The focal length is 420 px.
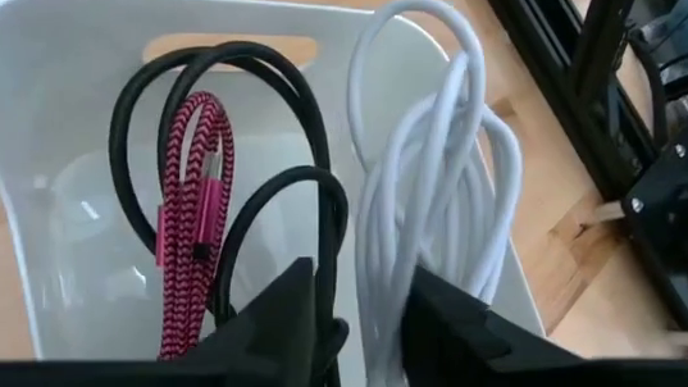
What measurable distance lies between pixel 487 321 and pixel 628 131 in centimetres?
34.8

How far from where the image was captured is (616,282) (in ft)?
1.008

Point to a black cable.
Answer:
[313, 124]

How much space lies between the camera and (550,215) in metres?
0.293

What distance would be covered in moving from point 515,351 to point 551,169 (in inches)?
11.04

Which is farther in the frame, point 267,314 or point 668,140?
point 668,140

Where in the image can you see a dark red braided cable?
(199, 212)

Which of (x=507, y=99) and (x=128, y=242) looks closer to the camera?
(x=128, y=242)

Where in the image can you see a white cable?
(449, 187)

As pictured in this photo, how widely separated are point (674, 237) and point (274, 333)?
35.3 cm

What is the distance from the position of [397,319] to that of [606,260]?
0.932ft

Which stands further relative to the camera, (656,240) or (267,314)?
(656,240)

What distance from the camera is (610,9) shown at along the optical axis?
0.916ft

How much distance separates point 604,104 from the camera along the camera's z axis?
0.318 meters

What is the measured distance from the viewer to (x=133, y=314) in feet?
0.494

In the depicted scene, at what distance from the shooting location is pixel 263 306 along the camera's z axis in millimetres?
74

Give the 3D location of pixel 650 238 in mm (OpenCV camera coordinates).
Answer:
(217, 32, 306)

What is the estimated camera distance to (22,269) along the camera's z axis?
5.16 inches

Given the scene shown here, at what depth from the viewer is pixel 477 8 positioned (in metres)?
0.321

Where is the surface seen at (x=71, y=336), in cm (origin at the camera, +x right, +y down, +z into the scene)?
(-9.7, 5.1, 13.8)
